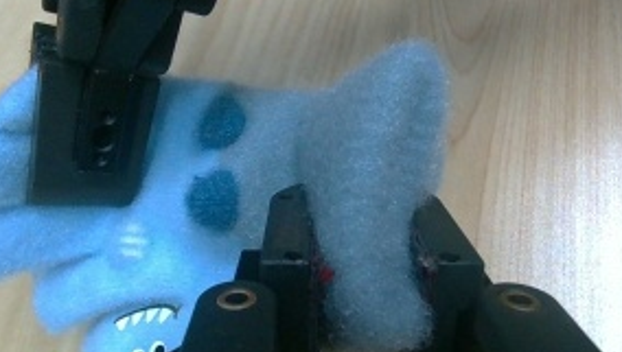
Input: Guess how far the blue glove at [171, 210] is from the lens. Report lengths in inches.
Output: 4.5 inches
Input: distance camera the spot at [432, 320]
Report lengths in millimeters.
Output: 77 millimeters
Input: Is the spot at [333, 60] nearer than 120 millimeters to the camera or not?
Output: no
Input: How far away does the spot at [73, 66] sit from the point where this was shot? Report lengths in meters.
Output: 0.087 meters
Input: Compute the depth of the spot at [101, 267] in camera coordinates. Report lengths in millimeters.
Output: 118 millimeters
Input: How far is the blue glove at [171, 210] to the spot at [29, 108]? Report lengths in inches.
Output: 1.5 inches
